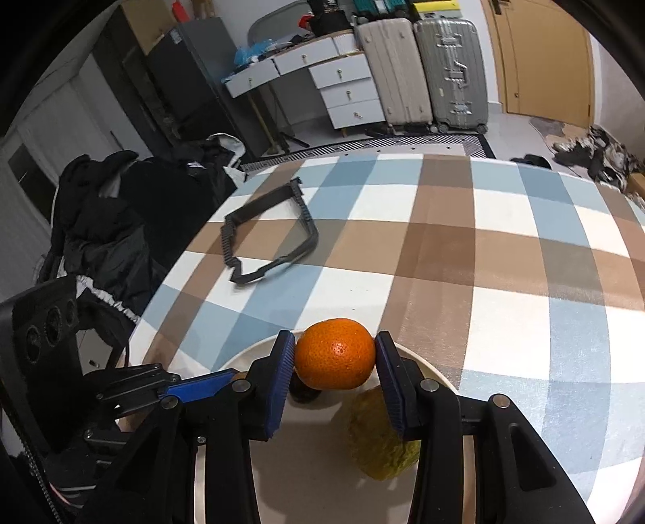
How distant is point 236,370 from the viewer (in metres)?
0.154

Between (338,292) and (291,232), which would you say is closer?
(338,292)

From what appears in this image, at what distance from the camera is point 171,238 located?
518 millimetres

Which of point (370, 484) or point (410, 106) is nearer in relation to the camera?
point (370, 484)

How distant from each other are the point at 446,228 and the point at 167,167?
747mm

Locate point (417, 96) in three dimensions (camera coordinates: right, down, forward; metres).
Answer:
(0.480, -1.055, 1.077)

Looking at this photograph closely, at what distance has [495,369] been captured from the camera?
0.420ft

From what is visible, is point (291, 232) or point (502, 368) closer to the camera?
point (502, 368)

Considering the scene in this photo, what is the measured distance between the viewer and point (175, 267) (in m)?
0.330

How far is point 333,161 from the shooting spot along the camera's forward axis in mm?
356

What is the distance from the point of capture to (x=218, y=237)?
0.332 metres

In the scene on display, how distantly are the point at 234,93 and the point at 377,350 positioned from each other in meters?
1.899

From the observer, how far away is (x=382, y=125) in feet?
4.421

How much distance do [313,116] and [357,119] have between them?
2.197ft

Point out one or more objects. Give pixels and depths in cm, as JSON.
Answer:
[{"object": "mandarin", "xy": [334, 354], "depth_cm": 10.5}]

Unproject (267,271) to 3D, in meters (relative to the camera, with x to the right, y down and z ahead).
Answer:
(-0.069, -0.008, 0.250)

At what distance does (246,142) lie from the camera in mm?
1646

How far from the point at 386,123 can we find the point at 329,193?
4.553 feet
